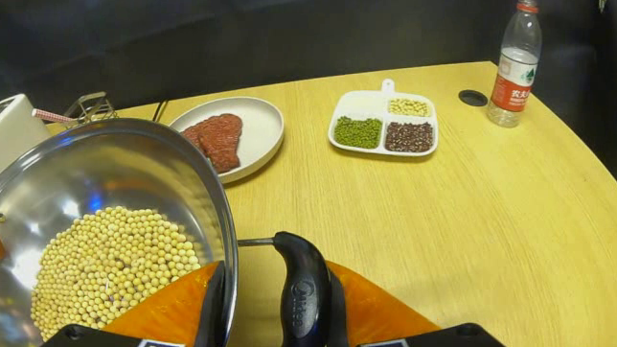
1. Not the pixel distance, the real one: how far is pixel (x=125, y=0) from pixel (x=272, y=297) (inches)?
roughly 25.1 in
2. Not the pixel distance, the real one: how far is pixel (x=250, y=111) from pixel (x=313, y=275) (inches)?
roughly 17.7 in
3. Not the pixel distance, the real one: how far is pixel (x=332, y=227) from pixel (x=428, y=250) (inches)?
roughly 4.4 in
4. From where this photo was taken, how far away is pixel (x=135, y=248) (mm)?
Around 193 mm.
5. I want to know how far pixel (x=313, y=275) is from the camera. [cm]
Roughly 11.6 cm from the viewpoint.
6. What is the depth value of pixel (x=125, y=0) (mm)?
Roughly 440 mm from the viewpoint.
